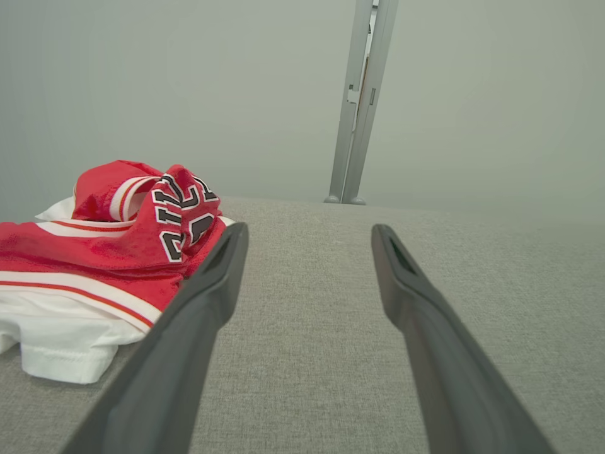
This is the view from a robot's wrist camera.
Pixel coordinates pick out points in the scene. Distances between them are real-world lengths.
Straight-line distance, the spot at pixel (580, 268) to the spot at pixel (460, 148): 43.5 cm.
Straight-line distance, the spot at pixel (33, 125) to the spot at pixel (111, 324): 71.9 cm.
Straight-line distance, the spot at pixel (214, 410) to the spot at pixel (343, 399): 8.3 cm.
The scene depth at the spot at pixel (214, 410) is 19.3 cm.
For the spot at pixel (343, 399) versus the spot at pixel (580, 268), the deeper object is the spot at pixel (580, 268).
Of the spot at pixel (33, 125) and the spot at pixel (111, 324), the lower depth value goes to the spot at pixel (111, 324).
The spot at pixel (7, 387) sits 19.1 cm from the camera.
